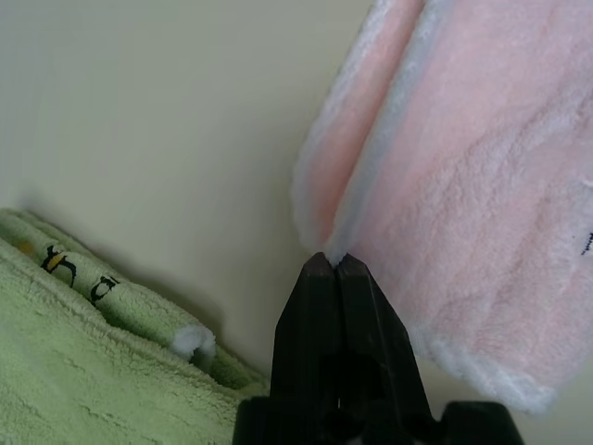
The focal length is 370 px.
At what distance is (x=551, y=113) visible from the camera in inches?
4.75

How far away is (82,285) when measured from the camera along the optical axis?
6.45 inches

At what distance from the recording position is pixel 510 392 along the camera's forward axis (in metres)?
0.122

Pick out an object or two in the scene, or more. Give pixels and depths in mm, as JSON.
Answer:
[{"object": "green towel", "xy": [84, 372], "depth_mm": 147}]

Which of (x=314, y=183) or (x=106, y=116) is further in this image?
(x=106, y=116)

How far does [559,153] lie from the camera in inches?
4.73

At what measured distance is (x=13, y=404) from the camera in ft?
0.541

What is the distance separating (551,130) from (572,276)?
0.161 feet

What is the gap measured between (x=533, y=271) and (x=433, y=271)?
0.032 m

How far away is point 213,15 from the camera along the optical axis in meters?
0.186

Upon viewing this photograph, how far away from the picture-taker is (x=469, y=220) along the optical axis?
12.6 centimetres

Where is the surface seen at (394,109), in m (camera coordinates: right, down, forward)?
(0.034, -0.042, 0.129)

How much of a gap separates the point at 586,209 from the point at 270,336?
131 mm

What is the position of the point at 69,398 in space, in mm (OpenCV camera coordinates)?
(-97, 72, 154)

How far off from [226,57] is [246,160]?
5.5 centimetres

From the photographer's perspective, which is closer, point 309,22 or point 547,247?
point 547,247

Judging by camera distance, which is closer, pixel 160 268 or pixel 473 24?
pixel 473 24

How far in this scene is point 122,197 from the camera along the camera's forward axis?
19.4 centimetres
